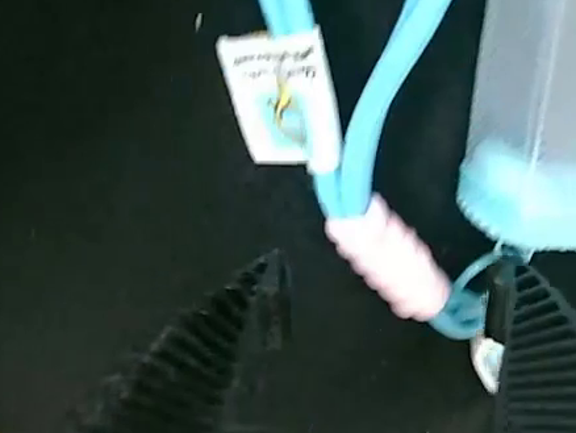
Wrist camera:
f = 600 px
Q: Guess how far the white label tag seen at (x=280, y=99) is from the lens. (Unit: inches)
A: ~5.5 inches
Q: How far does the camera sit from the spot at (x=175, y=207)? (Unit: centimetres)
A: ~15.9 centimetres
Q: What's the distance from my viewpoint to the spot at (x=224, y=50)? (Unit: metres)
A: ~0.137 metres
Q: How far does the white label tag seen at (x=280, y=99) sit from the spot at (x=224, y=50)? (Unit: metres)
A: ~0.017 metres
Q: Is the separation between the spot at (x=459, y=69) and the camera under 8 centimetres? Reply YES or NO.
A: NO
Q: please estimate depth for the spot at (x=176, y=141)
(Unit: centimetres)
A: ~15.1 centimetres
